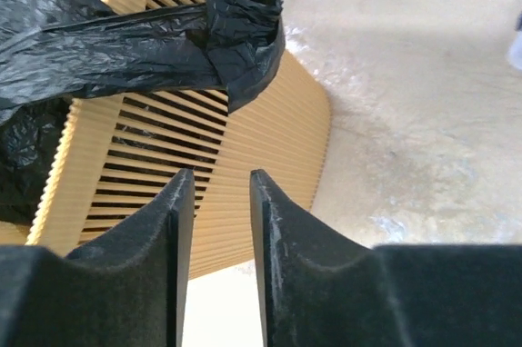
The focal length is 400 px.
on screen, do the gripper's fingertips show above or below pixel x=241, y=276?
above
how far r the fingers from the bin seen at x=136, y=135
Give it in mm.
roughly 47 millimetres
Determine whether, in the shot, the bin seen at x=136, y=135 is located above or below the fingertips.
above
